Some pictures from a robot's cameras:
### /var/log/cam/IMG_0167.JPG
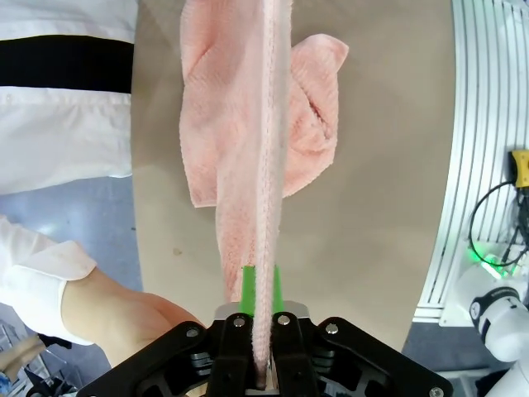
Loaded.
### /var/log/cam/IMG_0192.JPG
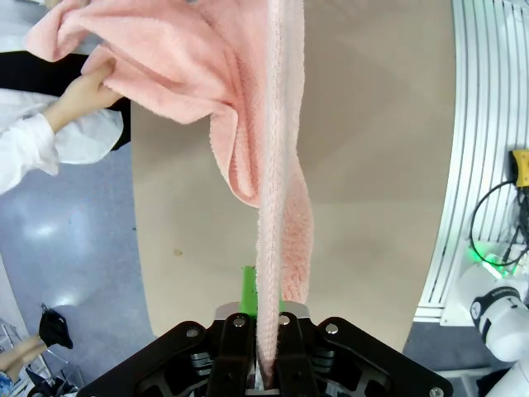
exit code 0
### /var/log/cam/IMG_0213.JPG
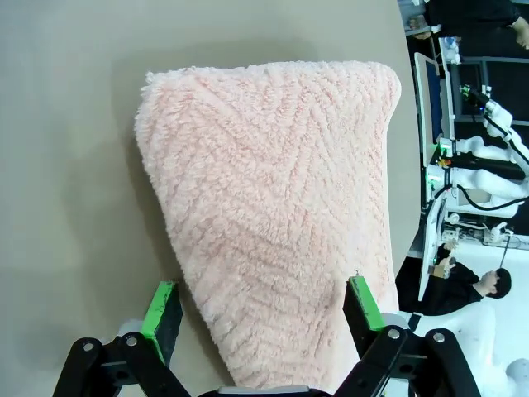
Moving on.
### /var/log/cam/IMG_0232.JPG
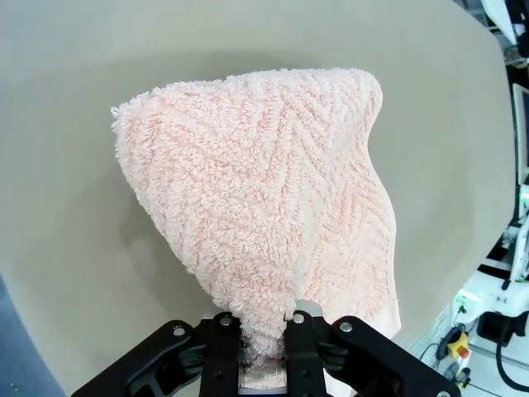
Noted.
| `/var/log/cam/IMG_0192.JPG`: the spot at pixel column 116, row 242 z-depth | 1.734m |
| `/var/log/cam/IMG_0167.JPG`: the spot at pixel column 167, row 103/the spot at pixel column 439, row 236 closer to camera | the spot at pixel column 167, row 103 |
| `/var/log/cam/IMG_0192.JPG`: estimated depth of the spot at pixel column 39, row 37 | 0.309m |
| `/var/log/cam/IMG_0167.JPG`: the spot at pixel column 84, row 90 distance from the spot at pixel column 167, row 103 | 0.163m |
